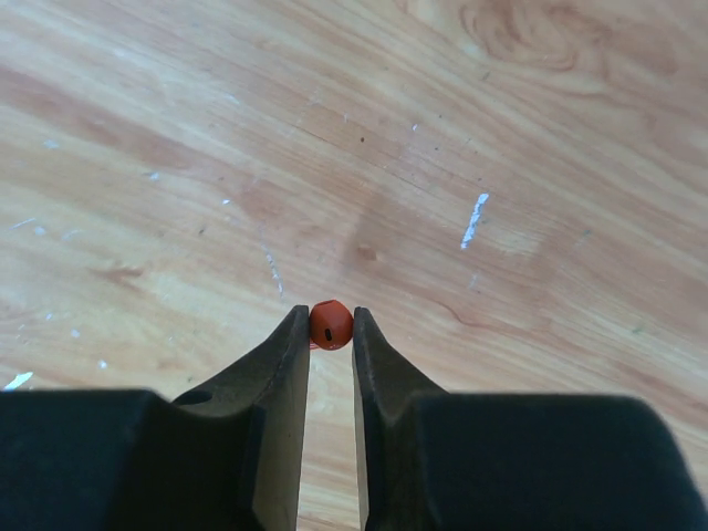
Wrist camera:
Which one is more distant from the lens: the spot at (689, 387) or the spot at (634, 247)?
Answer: The spot at (689, 387)
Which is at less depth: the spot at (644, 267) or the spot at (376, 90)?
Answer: The spot at (376, 90)
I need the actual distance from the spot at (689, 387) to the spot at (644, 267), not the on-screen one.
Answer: Approx. 9.1 cm
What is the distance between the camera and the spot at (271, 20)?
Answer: Approx. 14.7 cm
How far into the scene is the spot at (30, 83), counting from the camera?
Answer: Approx. 15.5 cm
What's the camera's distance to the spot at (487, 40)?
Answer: Approx. 15.1 cm
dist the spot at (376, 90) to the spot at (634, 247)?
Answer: Approx. 13.4 cm
